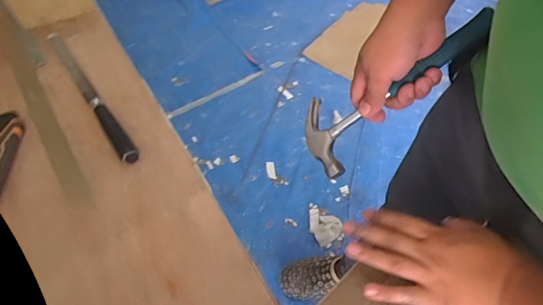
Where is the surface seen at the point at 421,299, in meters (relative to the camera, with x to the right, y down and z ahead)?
(0.147, 0.143, 0.389)

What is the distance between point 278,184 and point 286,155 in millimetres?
112

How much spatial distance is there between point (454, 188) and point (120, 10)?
1.654 meters

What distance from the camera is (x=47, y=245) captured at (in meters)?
0.449

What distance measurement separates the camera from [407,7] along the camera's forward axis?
1.283 feet

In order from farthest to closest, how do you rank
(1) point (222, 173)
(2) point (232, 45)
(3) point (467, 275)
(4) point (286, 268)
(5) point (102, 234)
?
(2) point (232, 45) > (1) point (222, 173) > (4) point (286, 268) > (5) point (102, 234) > (3) point (467, 275)

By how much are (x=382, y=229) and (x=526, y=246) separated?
13.9cm

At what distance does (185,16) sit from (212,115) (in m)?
0.556

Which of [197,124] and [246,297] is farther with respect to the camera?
[197,124]

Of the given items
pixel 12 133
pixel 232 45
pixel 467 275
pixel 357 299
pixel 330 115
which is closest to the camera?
pixel 467 275

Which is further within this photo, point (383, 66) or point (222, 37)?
point (222, 37)

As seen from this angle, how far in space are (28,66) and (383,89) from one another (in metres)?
0.540

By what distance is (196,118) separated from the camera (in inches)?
54.53

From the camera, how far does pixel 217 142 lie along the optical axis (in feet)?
4.381

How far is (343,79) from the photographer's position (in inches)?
59.34

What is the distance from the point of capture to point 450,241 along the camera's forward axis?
390mm

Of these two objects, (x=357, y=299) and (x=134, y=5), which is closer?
(x=357, y=299)

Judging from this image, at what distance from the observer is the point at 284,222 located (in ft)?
3.813

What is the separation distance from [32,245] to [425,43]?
482 mm

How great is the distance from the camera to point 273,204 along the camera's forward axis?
47.16 inches

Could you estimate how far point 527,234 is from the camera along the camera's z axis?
1.282 ft

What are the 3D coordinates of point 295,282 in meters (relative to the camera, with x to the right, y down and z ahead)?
(0.060, 0.334, 1.017)

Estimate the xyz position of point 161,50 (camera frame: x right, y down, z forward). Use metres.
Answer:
(-0.432, -0.403, 1.567)
